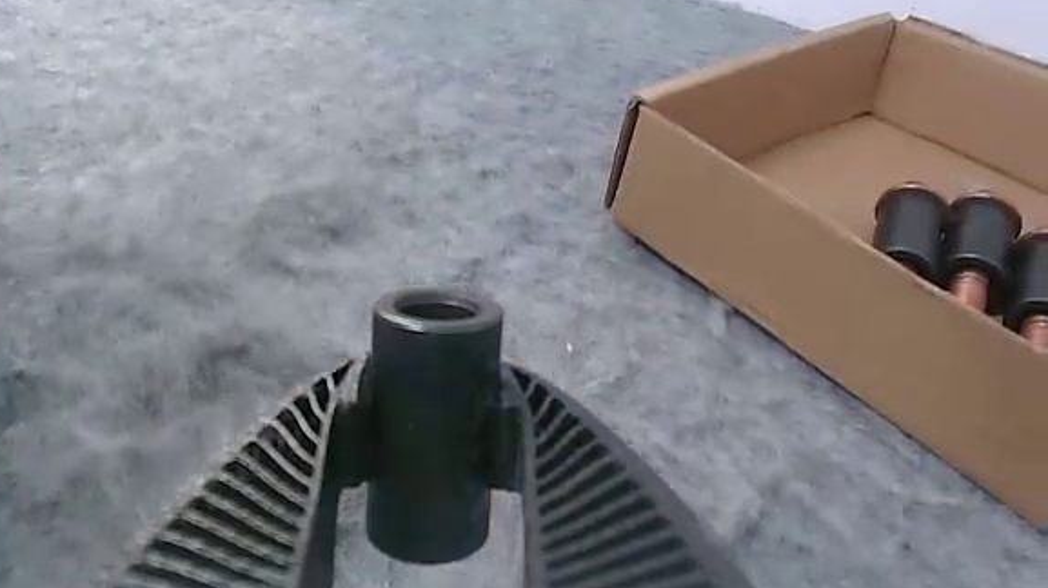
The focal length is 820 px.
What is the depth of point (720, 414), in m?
0.198
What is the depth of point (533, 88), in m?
0.326
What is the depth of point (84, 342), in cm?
20.1
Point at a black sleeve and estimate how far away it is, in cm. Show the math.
Location: (433, 440)
Endpoints: (435, 289), (435, 563)
Size in the image = 563 - 289 = 274 px
Actual size ≈ 4.0 cm
Distance = focal length × actual size / size in the image = 820 × 4.0 / 274 = 12.0 cm
